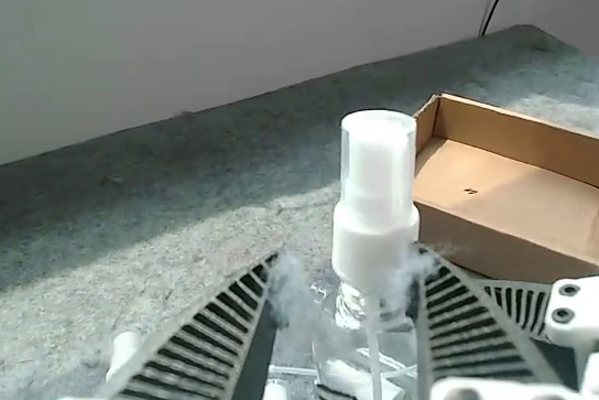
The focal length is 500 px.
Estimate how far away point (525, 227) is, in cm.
36.6
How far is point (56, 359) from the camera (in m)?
0.276
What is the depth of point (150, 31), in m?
0.433
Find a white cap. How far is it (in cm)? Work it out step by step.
Location: (377, 217)
Endpoints: (373, 294), (381, 110)
Size in pixels = sqrt((381 - 373)**2 + (294 - 110)**2) = 184 px
Physical size ~ 4.6 cm
Depth = focal length * physical size / size in pixels = 500 * 4.6 / 184 = 12.5 cm
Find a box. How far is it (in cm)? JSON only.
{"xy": [519, 192], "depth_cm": 40.0}
